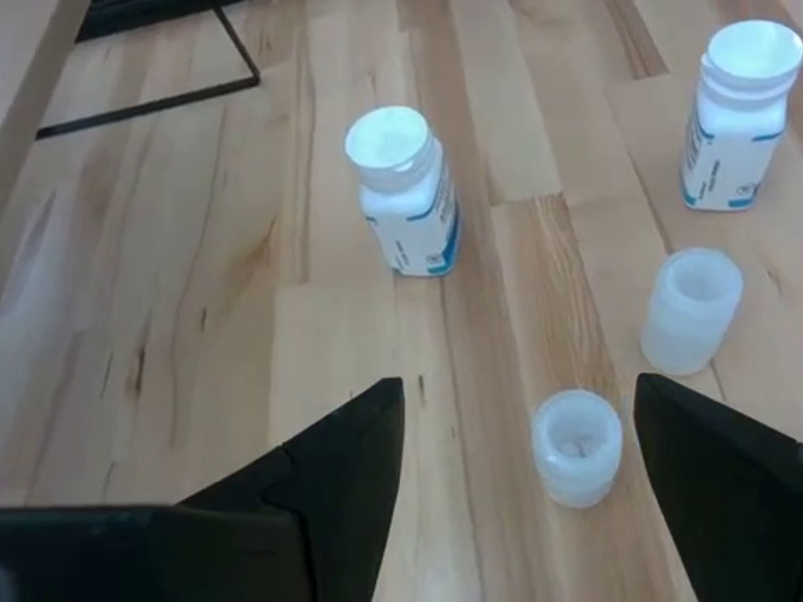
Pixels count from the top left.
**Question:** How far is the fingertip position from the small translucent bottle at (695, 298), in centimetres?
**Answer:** 12.8

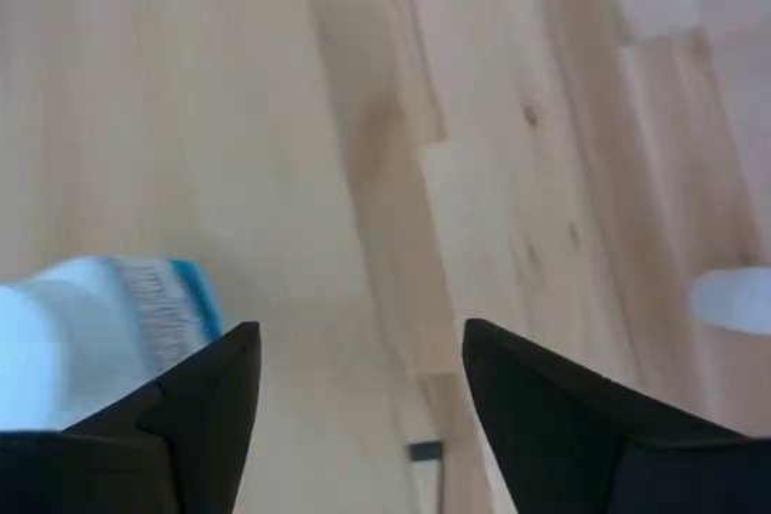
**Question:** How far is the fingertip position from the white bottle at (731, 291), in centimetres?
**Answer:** 22.8

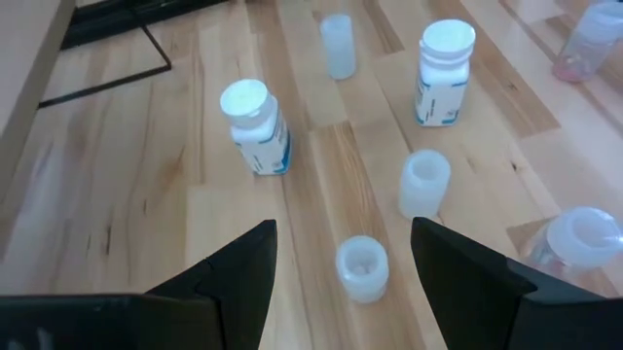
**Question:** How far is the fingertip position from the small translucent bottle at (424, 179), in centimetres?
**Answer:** 12.3

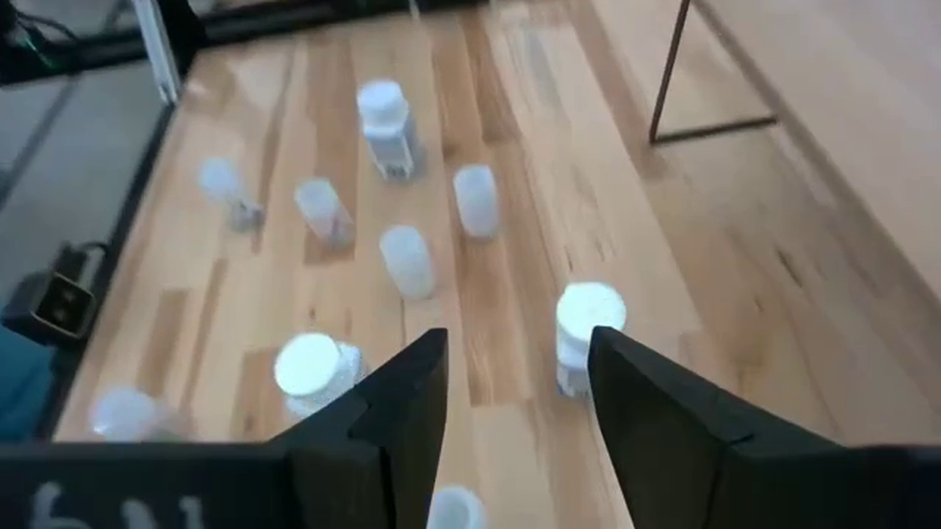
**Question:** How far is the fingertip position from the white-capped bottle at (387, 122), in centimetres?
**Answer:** 35.0

